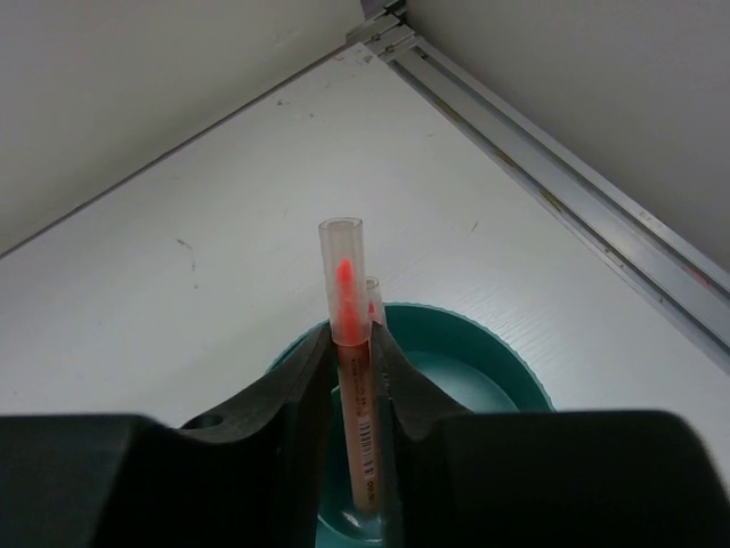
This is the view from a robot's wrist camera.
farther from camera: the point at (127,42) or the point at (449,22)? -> My answer is the point at (449,22).
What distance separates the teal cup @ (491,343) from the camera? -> Roughly 21.3 cm from the viewpoint.
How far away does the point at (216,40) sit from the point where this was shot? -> About 43.3 cm from the camera.
